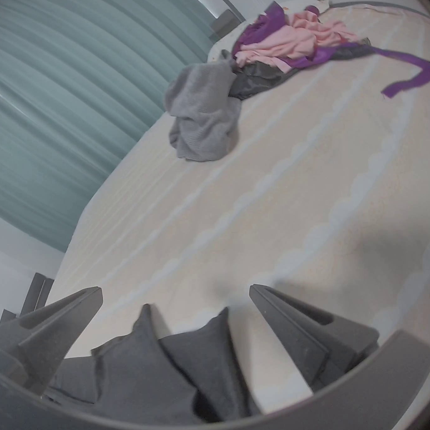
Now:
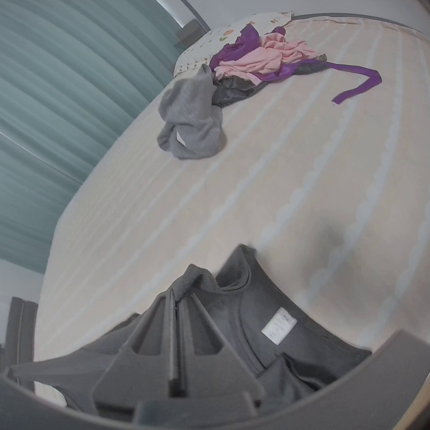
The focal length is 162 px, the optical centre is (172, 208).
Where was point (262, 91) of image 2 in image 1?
[291, 80]
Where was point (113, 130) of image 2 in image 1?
[144, 123]
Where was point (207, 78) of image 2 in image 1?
[222, 64]
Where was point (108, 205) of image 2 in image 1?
[118, 201]
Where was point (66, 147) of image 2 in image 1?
[96, 138]
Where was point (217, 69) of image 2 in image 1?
[238, 54]
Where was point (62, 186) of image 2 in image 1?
[92, 175]
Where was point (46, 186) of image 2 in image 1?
[76, 174]
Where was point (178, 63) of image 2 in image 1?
[210, 54]
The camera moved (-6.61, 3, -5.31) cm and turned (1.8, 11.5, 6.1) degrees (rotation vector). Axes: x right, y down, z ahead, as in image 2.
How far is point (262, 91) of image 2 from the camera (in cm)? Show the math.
In image 1: (291, 80)
Lens distortion: too large to triangulate
Depth ≈ 29.6 cm
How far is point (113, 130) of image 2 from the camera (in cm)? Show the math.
In image 1: (144, 123)
Lens distortion: too large to triangulate
Depth ≈ 130.5 cm
